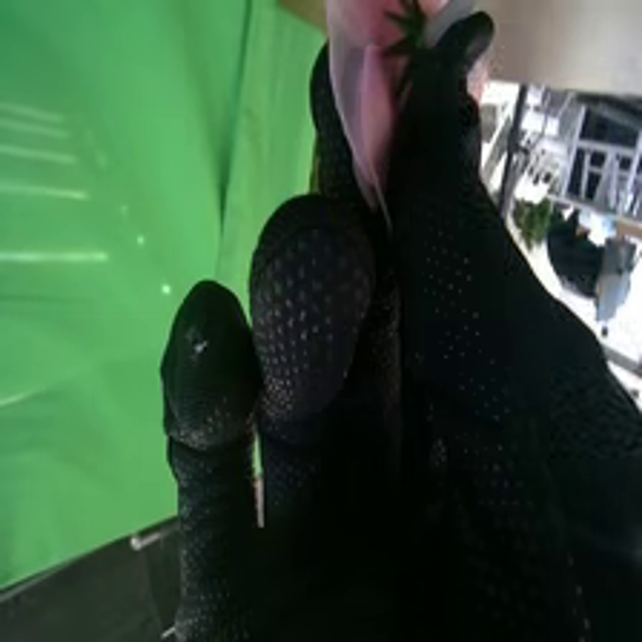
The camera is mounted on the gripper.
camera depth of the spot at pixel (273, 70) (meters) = 1.186
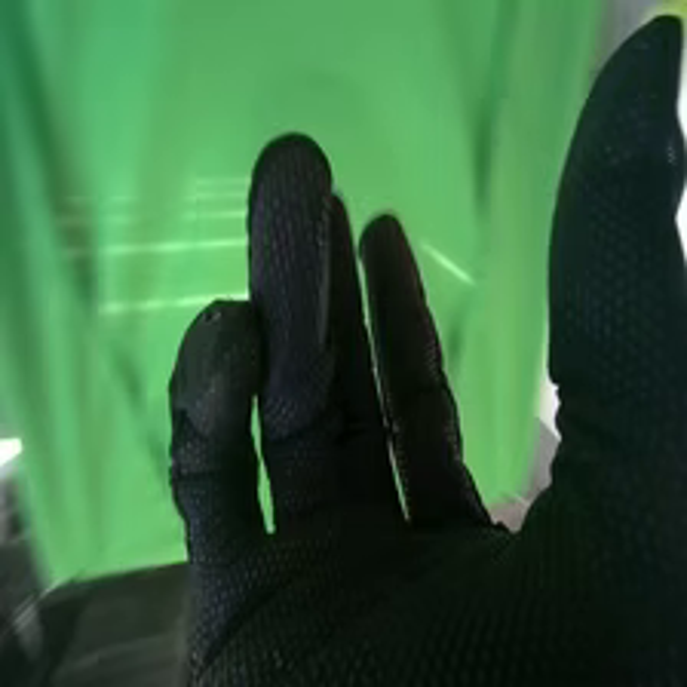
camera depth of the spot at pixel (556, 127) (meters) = 1.211
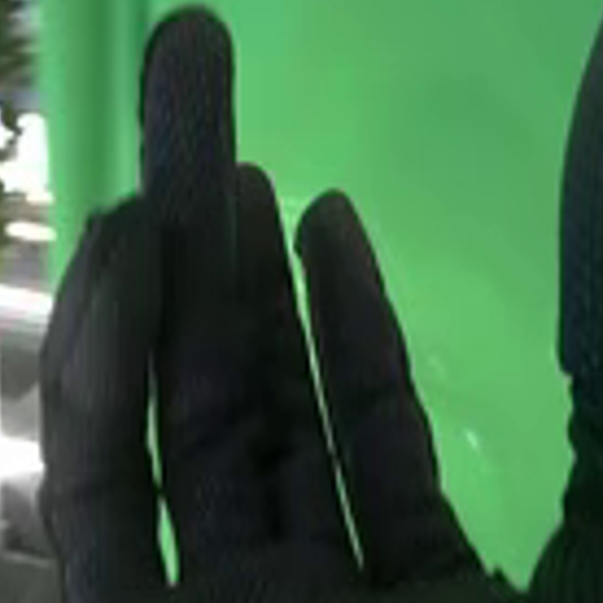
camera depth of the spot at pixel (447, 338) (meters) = 1.174
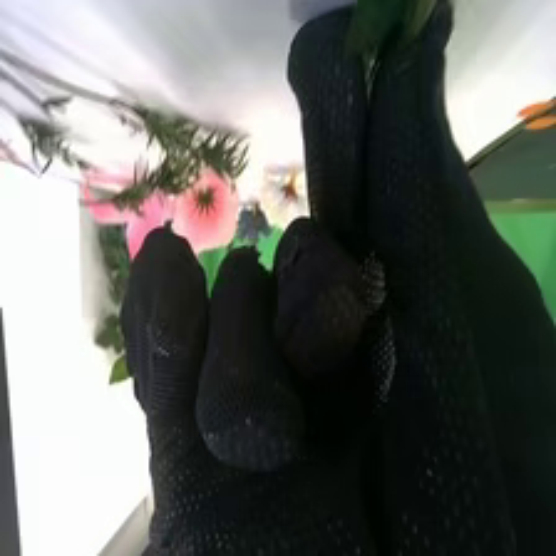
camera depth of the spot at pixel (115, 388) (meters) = 2.973
